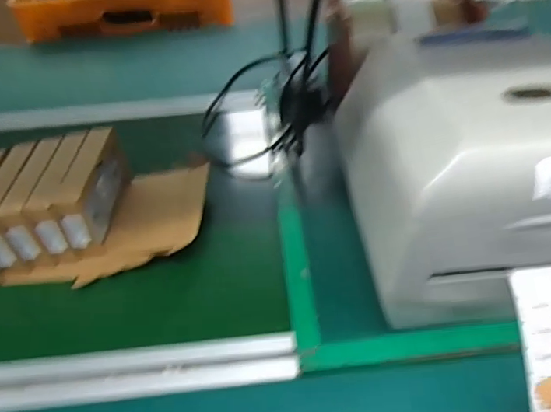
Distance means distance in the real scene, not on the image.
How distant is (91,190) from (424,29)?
424mm

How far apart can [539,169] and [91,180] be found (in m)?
0.401

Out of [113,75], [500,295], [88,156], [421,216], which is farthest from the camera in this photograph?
[113,75]

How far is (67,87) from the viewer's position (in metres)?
0.751

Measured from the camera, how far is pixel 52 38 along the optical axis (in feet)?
2.924

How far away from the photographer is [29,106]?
26.33 inches

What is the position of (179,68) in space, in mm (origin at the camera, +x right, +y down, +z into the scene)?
(-192, -276, 915)

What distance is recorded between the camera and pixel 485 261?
0.337m

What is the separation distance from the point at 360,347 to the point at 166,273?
24.1 centimetres

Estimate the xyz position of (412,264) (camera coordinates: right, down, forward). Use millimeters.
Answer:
(97, 42, 322)

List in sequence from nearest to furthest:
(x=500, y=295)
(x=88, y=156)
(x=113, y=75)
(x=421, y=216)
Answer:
(x=421, y=216), (x=500, y=295), (x=88, y=156), (x=113, y=75)

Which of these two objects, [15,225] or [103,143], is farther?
[103,143]

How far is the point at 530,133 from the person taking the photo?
0.305 metres

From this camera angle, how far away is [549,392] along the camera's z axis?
0.227m

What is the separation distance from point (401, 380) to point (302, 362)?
0.305 ft

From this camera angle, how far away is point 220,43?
0.976 metres

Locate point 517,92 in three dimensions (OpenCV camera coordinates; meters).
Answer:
(0.172, -0.081, 0.324)

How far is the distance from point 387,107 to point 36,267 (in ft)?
1.261

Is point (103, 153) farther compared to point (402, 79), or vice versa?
point (103, 153)

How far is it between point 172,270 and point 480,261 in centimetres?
33.0

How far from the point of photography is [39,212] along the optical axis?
17.17 inches

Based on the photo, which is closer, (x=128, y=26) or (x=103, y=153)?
(x=103, y=153)

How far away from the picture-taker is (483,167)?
30.0cm
